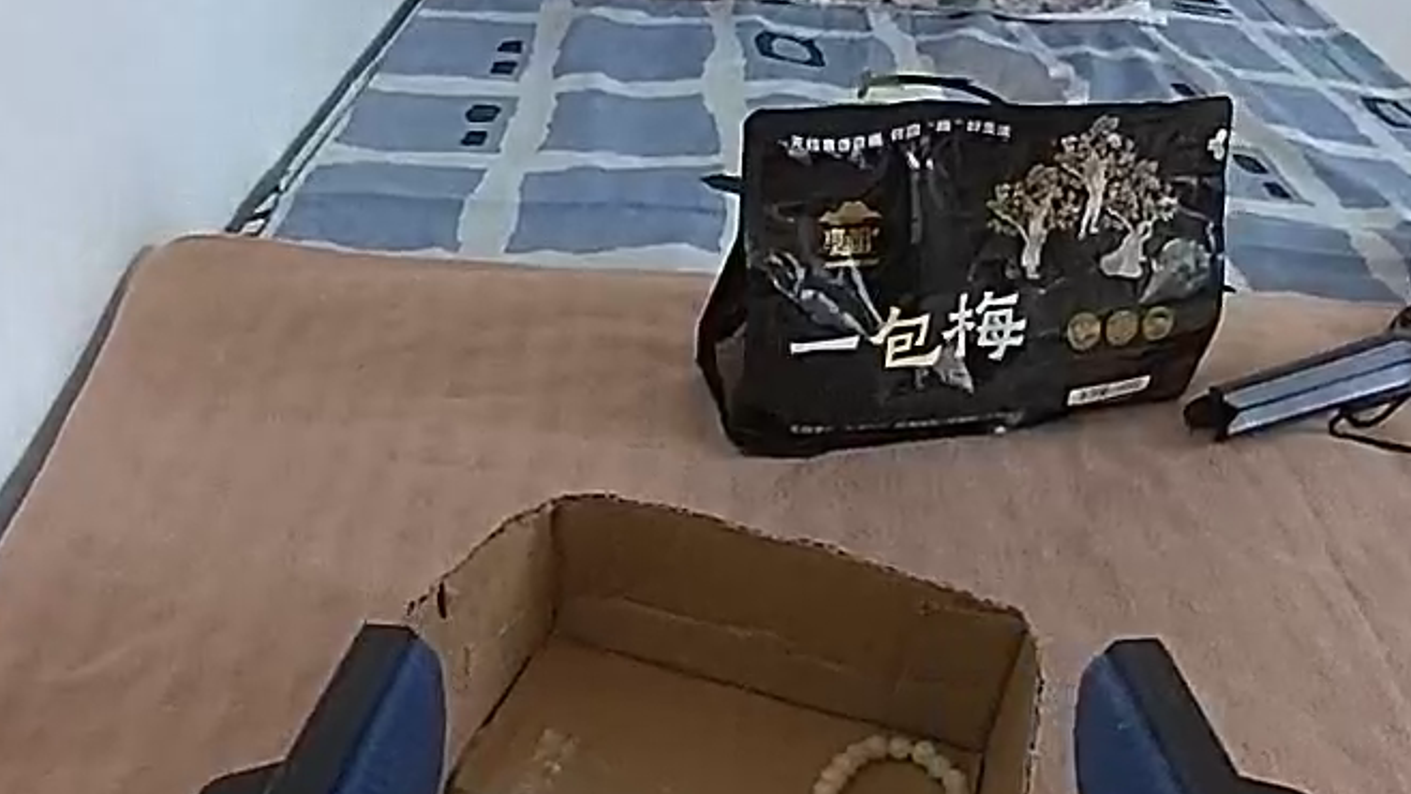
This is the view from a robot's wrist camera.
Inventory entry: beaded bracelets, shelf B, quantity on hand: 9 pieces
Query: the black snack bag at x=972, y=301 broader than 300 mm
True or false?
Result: False
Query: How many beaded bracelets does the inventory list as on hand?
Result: 9 pieces
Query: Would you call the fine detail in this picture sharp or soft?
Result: Soft
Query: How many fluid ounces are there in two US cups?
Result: Two US cups equal 16 US fluid ounces.
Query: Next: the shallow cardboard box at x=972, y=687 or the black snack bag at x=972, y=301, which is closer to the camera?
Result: The shallow cardboard box
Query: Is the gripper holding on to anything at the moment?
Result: No, its jaws are open and nothing is gripped between them.
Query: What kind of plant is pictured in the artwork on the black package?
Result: Trees
